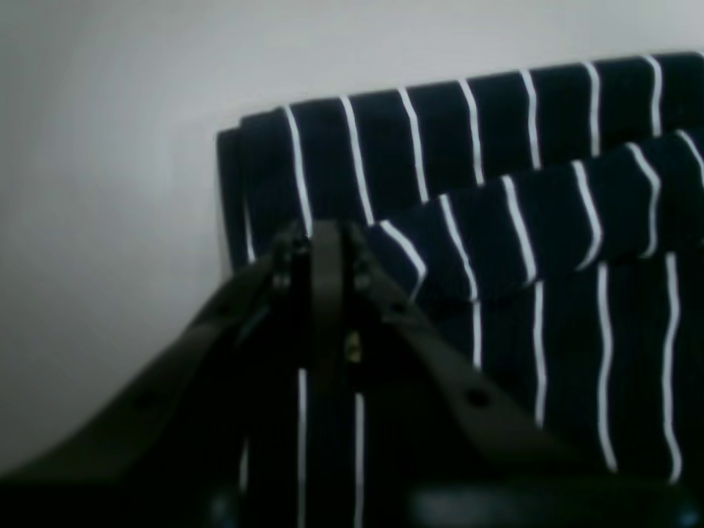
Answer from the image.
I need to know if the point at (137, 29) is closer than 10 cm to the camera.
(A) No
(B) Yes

(A) No

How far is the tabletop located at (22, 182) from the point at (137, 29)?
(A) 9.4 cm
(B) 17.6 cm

(A) 9.4 cm

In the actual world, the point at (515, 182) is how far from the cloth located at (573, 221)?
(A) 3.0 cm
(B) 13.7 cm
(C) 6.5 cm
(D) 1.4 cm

(A) 3.0 cm

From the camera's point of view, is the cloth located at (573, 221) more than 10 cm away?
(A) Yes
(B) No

(A) Yes

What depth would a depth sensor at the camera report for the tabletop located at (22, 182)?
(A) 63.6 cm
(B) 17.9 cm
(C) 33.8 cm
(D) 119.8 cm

(B) 17.9 cm

